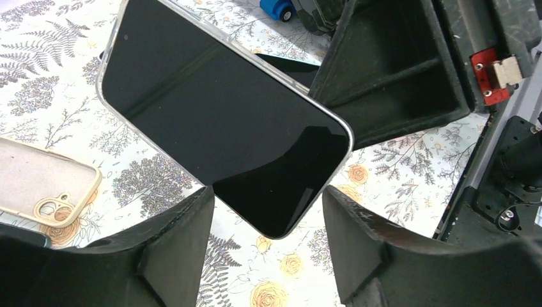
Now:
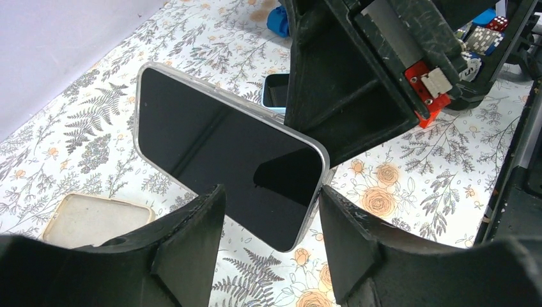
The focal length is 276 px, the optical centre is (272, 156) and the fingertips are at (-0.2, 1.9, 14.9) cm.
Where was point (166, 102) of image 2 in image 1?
[156, 39]
